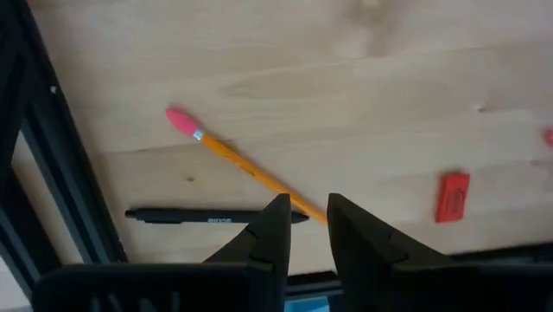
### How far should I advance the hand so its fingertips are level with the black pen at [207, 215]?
98 millimetres

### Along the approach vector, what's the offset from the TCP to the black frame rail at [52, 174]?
72 millimetres

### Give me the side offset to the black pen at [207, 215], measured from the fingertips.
left by 67 millimetres

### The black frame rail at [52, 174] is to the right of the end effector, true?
no

